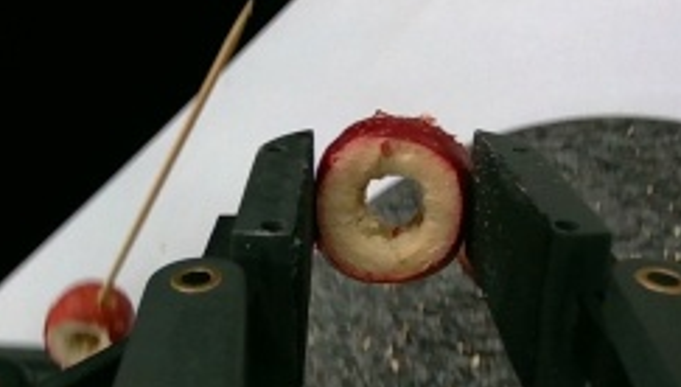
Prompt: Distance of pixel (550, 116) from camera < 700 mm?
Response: Yes

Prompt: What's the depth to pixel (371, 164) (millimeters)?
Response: 101

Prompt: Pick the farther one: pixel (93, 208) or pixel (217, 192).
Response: pixel (93, 208)

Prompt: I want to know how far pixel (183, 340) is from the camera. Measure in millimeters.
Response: 62

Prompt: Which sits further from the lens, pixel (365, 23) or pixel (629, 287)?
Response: pixel (365, 23)

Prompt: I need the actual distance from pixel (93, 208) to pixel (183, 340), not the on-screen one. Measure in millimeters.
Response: 487

